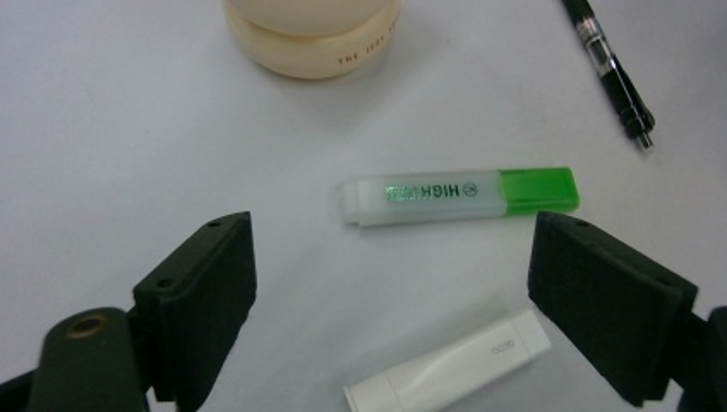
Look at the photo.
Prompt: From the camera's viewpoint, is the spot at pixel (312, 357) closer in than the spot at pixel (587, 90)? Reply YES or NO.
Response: YES

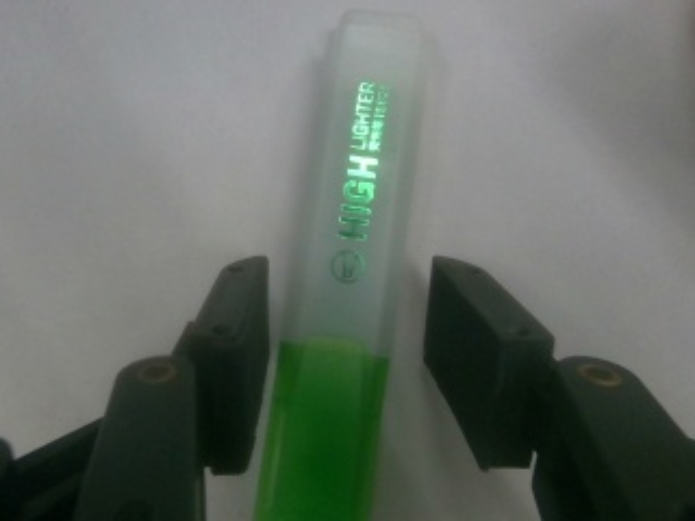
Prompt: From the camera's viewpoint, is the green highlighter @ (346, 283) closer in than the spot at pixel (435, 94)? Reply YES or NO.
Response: YES

